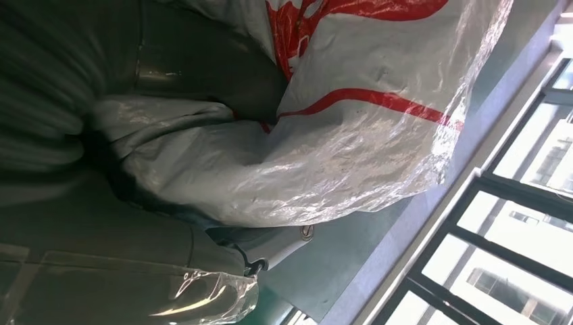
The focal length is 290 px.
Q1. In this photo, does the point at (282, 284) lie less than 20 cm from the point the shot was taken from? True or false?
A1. false

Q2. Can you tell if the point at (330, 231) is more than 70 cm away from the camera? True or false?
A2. false

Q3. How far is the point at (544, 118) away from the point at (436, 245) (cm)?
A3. 102.1 cm

